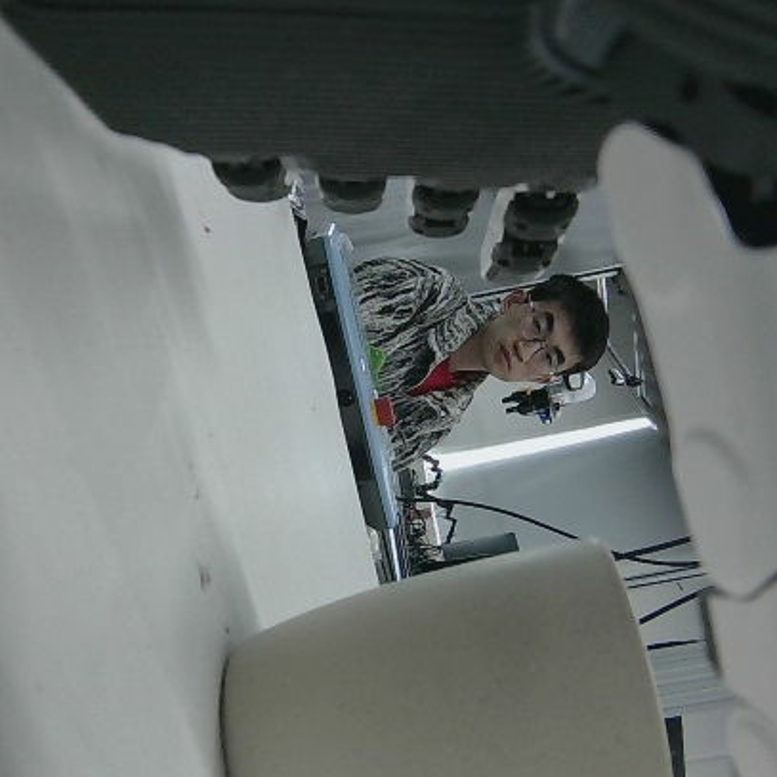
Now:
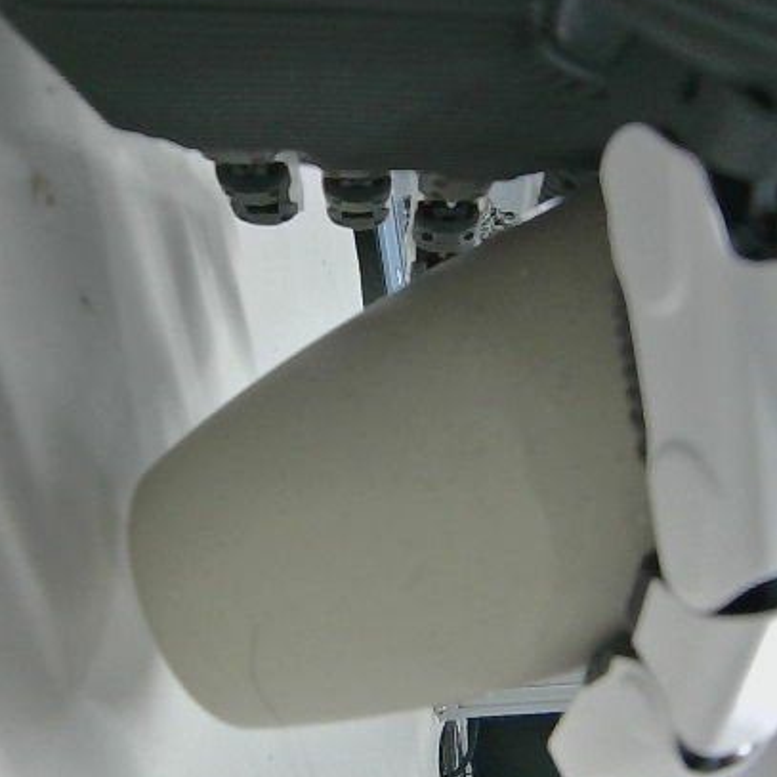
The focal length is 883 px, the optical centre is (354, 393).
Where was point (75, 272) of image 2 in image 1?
[220, 613]
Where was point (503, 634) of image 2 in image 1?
out of view
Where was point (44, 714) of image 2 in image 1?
out of view
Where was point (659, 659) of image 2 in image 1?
out of view
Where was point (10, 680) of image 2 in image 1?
out of view
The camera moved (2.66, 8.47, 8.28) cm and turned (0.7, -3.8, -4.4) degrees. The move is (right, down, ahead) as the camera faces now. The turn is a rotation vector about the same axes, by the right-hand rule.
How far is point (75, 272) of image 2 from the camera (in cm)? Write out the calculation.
In image 1: (220, 613)
Lens distortion: small
Corrected for the turn = (220, 613) rotated by (-0.7, 3.8, 4.4) degrees = (262, 614)
Disparity in y = 614 - 272 = 342 px
Pixels from centre = 614 - 393 = 221 px
Depth = (focal length × move down - pixels from centre × move ahead) / disparity = (883 × 8.47 - 221 × 8.28) / 342 = (7479.01 - 1829.88) / 342 = 5649.13 / 342 = 16.5 cm
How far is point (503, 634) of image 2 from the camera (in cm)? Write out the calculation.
In image 1: out of view, so can't triangulate
Depth ≈ 11.0 cm
